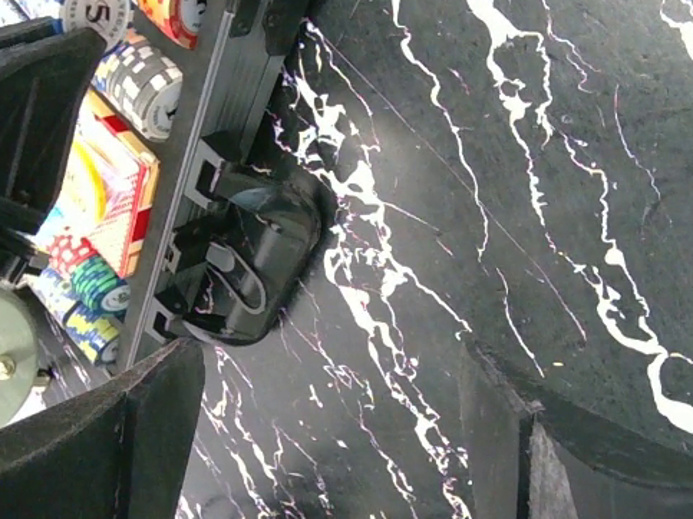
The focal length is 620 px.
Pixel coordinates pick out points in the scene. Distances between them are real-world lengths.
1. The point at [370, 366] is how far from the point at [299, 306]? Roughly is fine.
0.06 m.
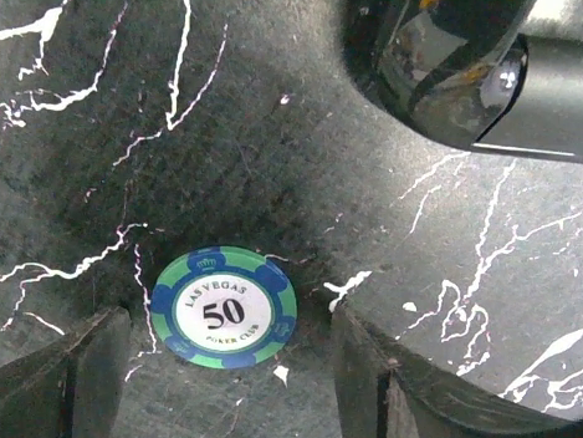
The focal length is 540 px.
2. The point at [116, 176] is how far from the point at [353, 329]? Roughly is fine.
0.07 m.
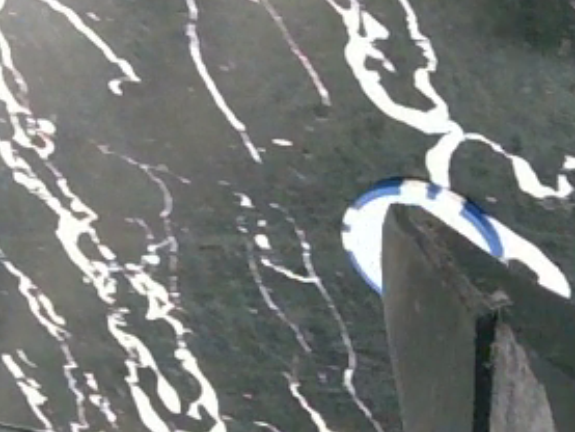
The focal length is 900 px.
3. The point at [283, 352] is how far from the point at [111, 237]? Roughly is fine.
0.06 m.
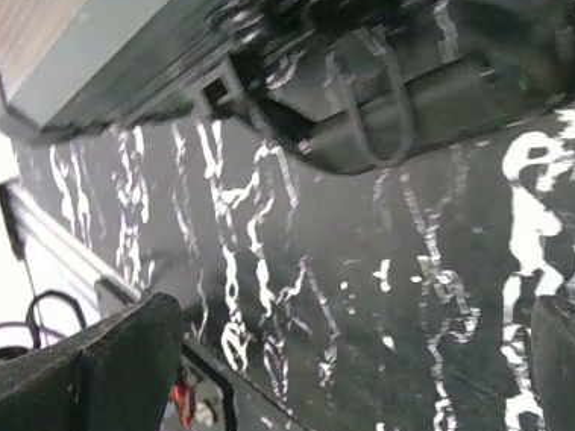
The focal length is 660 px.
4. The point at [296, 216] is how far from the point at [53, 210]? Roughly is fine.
0.38 m.
